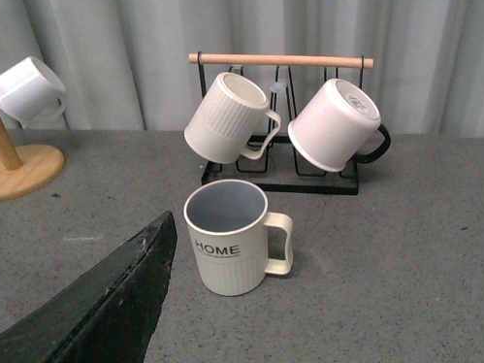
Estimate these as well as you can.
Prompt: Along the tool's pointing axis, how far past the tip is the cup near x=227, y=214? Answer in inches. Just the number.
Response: 10.3

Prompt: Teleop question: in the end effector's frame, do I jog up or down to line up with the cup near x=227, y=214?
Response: down

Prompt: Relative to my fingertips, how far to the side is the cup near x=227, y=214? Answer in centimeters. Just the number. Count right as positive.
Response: -8.7

